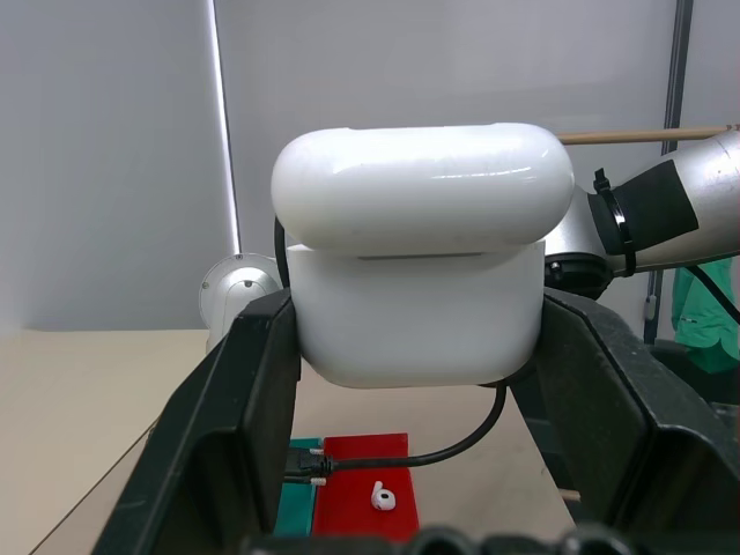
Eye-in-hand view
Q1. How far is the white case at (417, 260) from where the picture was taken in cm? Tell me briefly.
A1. It's 8.4 centimeters away.

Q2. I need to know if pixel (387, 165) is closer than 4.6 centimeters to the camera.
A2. Nope

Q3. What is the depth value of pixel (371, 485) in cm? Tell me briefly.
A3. It's roughly 33.6 centimeters from the lens.

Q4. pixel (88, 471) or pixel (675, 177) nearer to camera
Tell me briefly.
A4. pixel (675, 177)

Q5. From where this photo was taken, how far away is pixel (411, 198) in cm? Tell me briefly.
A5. Close to 7.1 centimeters.

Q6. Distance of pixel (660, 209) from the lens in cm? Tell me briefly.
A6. Its depth is about 24.5 centimeters.

